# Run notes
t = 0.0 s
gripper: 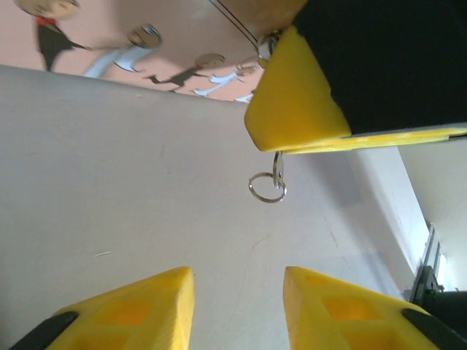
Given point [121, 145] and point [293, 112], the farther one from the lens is point [121, 145].
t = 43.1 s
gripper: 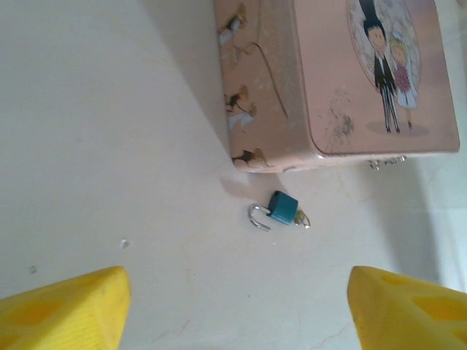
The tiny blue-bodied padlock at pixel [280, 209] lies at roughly 0.25 meters from the camera.
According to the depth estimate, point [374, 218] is 0.35 meters from the camera.
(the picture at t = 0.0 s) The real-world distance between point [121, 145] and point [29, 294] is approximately 0.06 meters.
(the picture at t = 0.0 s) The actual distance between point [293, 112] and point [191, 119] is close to 0.07 meters.
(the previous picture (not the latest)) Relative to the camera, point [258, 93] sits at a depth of 0.10 meters.
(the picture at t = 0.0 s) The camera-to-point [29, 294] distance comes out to 0.08 meters.
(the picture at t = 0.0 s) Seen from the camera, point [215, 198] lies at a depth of 0.15 meters.
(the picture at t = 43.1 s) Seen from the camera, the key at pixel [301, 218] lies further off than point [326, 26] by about 0.09 meters.
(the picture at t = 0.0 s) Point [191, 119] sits 0.15 meters from the camera.
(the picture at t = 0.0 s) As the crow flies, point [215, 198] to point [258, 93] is 0.07 meters.
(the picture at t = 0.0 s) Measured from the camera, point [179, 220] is 0.13 meters away.
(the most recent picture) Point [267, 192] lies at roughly 0.26 meters from the camera.
